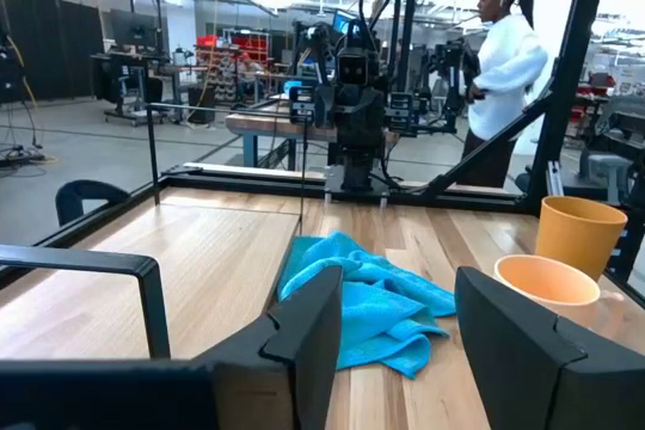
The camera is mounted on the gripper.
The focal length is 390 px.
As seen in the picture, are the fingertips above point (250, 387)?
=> yes
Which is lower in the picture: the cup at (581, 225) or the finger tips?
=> the finger tips
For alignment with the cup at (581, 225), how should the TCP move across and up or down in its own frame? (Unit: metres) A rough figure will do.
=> right 0.21, then down 0.09
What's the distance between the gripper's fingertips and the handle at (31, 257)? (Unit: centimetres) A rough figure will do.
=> 12
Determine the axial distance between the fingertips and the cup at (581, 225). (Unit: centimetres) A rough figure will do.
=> 27
